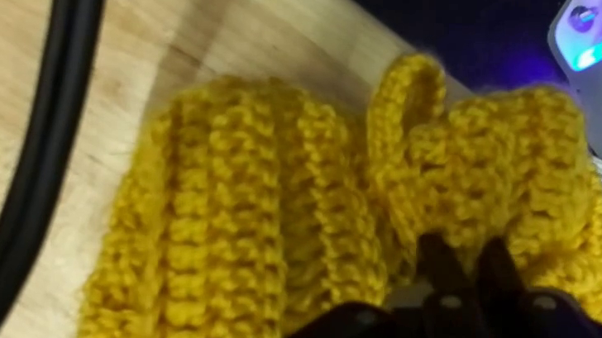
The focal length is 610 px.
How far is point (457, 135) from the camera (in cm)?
16.5
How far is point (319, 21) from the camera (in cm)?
19.8
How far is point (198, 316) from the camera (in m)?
0.150
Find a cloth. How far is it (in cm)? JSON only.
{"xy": [224, 231], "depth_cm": 15.6}
